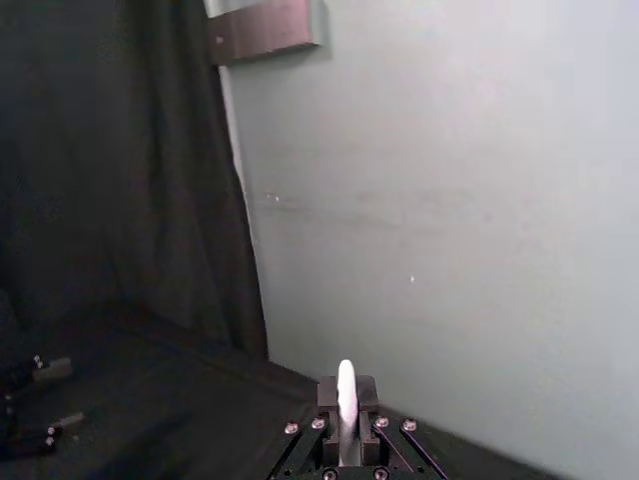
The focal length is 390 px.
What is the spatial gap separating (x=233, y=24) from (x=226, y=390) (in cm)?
68.2

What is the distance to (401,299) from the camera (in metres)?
0.795

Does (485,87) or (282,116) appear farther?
(282,116)

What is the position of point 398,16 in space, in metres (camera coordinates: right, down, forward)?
(0.129, -0.363, 0.633)

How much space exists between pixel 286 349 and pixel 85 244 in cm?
54.1

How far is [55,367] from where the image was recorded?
42.8cm

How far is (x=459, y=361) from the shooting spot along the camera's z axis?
762mm

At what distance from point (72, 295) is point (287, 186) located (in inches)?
20.12

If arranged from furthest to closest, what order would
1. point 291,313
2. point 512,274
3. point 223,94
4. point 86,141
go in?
point 291,313, point 223,94, point 86,141, point 512,274

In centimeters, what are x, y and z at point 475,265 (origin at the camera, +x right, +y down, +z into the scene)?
(27.4, 4.4, 68.7)

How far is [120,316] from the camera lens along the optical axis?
79.4 cm

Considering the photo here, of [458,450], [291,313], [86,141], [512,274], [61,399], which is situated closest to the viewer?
[458,450]

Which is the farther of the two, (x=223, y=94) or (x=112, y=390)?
(x=223, y=94)

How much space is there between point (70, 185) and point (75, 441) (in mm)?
497

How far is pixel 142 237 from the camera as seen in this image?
0.880 meters

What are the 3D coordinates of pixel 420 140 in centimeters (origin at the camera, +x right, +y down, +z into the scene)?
(17.5, -17.2, 67.5)

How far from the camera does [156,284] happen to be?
3.022 ft

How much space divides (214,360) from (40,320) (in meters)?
0.433

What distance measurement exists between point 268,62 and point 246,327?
63.3 centimetres

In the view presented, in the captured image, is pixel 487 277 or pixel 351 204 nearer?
pixel 487 277

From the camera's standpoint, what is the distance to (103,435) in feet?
1.613

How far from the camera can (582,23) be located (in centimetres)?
50.8

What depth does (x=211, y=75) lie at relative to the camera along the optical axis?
2.796ft
